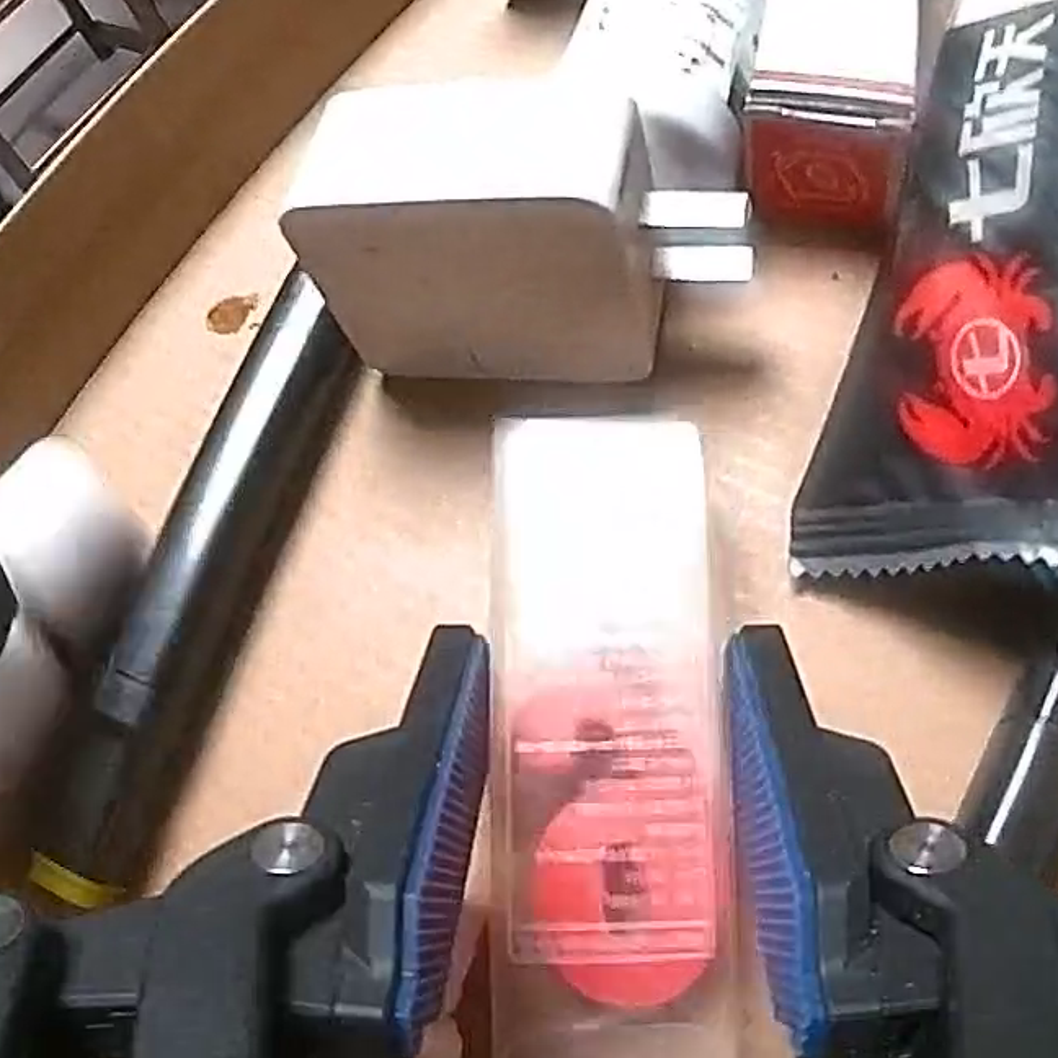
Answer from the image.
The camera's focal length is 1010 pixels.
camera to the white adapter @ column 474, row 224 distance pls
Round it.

roughly 13 centimeters

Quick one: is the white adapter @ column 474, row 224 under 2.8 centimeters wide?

no

